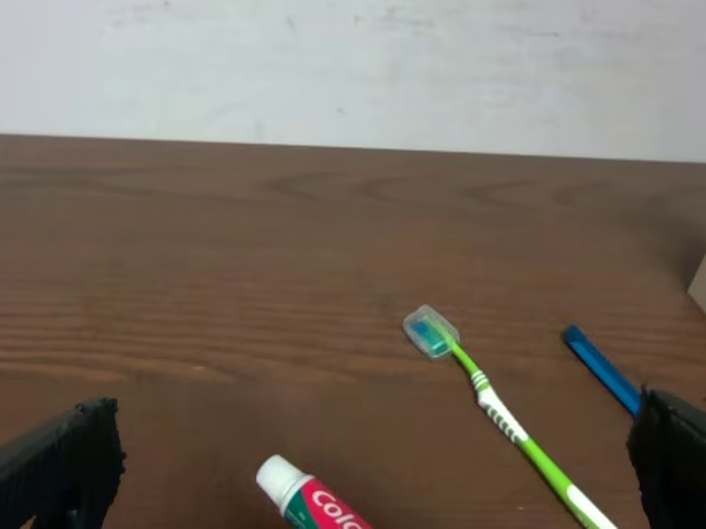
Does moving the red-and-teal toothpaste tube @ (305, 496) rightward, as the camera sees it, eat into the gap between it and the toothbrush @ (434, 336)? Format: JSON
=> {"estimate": "yes"}
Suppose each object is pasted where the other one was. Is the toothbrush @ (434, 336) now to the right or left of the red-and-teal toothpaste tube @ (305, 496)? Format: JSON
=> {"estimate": "left"}
